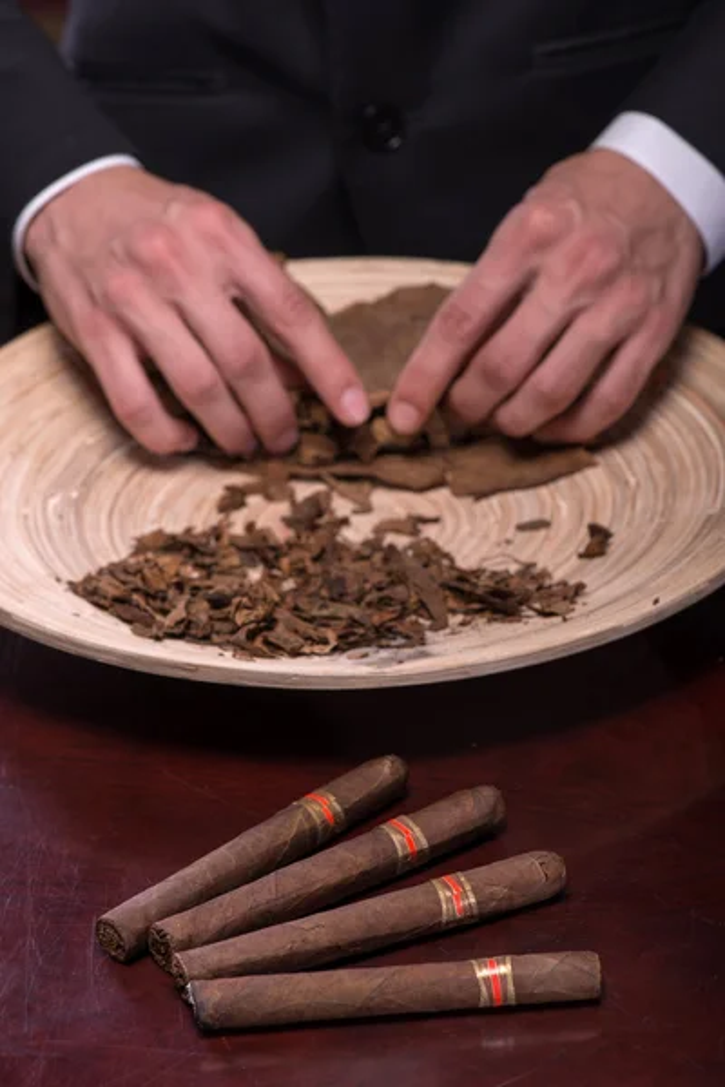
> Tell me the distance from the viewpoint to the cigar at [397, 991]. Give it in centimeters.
78
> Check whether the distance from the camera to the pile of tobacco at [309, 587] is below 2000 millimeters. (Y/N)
Y
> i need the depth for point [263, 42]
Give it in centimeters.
117
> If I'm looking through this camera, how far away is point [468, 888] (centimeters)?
82
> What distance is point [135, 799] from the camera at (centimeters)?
88
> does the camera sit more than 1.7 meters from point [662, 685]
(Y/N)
N
